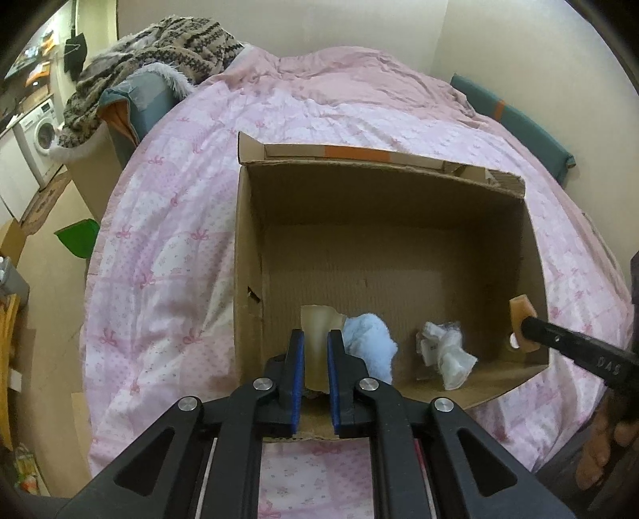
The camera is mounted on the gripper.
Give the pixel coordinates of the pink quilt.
(168, 240)
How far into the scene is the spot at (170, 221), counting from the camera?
Relative to the camera, the spot at (170, 221) sits at a depth of 28.5 cm.
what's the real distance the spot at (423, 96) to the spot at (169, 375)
Between the spot at (423, 96) and the spot at (169, 375), the distance is 136.5 cm.
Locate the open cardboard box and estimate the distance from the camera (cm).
(383, 200), 21.3 cm
